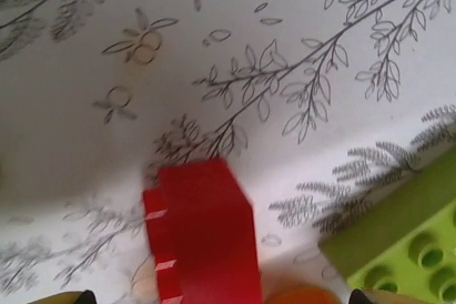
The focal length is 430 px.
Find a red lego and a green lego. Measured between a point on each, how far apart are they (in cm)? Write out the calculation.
Red lego: pixel (200, 212), depth ≈ 9.4 cm
Green lego: pixel (453, 224), depth ≈ 12.4 cm
Offset across the image ≈ 7.2 cm
Depth offset = 12.4 - 9.4 = 3.0 cm
Total distance = √(offset across the image² + depth offset²) = √(7.2² + 3.0²) = 7.8 cm
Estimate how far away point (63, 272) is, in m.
0.126
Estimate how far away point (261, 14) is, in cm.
11.3
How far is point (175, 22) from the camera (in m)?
0.109
